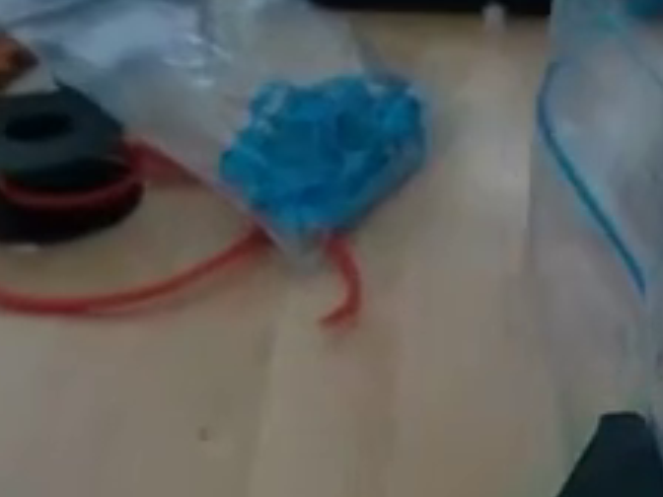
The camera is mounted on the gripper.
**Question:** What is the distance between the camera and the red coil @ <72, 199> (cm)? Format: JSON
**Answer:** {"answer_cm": 41.5}

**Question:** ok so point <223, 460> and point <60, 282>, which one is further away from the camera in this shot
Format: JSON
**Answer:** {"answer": "point <60, 282>"}

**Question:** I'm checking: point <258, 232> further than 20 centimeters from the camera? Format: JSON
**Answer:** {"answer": true}

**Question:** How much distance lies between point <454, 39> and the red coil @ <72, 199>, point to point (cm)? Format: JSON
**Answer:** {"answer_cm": 24.9}

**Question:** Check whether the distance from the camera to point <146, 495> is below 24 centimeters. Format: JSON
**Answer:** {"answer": false}

